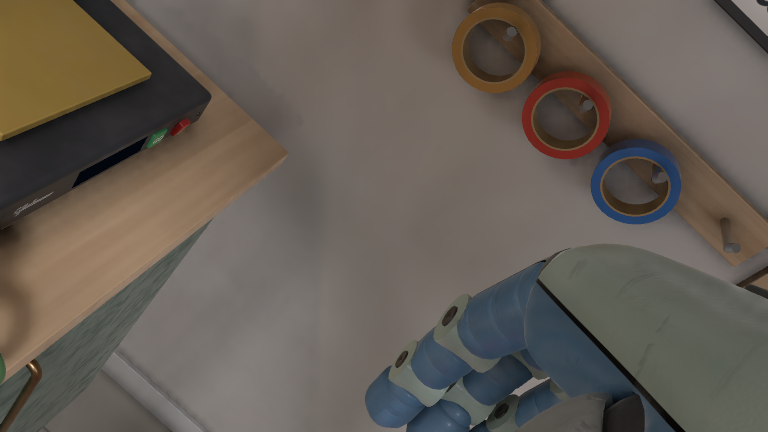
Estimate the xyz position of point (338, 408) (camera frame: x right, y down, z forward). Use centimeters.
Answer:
(-8.8, 37.4, 127.5)

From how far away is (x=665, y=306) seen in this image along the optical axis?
0.264 feet

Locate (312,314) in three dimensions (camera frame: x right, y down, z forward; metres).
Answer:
(-0.129, 0.178, 1.186)

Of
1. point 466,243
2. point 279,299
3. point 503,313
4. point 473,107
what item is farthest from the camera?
point 279,299

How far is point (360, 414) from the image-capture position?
126.0 centimetres

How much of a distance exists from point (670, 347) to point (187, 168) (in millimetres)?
750

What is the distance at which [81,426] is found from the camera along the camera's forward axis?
4.553 ft

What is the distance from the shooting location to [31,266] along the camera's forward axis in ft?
1.918

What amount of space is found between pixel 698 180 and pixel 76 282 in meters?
0.715

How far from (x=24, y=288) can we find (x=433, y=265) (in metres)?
0.612

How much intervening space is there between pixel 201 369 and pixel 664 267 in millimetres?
1384

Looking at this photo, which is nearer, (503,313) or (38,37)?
(503,313)

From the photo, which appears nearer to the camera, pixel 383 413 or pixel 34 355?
pixel 383 413

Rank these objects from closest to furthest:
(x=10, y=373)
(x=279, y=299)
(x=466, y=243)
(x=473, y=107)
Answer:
(x=10, y=373) < (x=473, y=107) < (x=466, y=243) < (x=279, y=299)

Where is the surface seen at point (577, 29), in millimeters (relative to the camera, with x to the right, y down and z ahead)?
(237, -228, 803)

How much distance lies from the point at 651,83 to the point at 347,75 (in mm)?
407

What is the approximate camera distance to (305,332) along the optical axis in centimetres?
121.3

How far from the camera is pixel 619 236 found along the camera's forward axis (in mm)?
905

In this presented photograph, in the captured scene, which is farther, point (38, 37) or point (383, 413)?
point (38, 37)

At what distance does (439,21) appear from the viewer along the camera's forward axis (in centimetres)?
86.1

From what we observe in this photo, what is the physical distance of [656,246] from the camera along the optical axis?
0.892m

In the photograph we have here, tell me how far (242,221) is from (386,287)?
0.279 m

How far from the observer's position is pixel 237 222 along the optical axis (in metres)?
1.151
